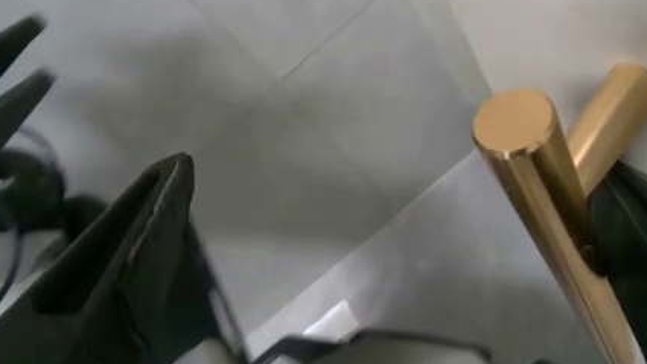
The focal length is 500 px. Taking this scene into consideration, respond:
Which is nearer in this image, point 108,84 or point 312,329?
point 108,84

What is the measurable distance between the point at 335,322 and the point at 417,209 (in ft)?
0.83

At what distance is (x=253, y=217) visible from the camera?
0.79 meters

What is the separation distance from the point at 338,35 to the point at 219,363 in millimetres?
409

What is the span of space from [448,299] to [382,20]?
1.470 ft

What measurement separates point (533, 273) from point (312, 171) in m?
0.37

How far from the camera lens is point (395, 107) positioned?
729mm

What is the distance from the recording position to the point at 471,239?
0.81 metres

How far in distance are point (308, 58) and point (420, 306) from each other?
0.45m

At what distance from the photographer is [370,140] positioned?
0.76 metres

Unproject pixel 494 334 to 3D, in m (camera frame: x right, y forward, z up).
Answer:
(0.256, 0.732, -0.228)

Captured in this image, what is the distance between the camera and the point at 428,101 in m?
0.74

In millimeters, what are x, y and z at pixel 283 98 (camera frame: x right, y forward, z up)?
(-51, 657, 110)

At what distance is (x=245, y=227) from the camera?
80.2 cm

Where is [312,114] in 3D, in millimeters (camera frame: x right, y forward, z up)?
(-14, 693, 93)

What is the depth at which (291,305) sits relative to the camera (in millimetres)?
996

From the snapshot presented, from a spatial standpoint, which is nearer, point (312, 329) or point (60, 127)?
point (60, 127)

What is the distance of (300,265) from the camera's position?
36.20 inches

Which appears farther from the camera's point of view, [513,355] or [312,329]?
[312,329]

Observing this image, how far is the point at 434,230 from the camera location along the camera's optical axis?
2.829ft

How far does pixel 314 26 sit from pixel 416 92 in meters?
0.20
